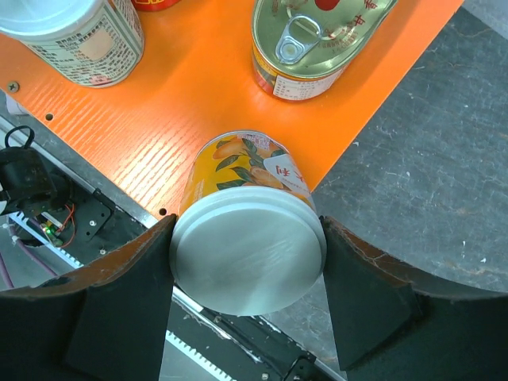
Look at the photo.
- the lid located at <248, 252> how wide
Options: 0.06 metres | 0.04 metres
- 0.06 metres
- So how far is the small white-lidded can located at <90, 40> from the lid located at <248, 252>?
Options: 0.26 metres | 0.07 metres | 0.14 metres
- 0.14 metres
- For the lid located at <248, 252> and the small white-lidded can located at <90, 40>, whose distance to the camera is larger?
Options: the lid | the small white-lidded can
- the small white-lidded can
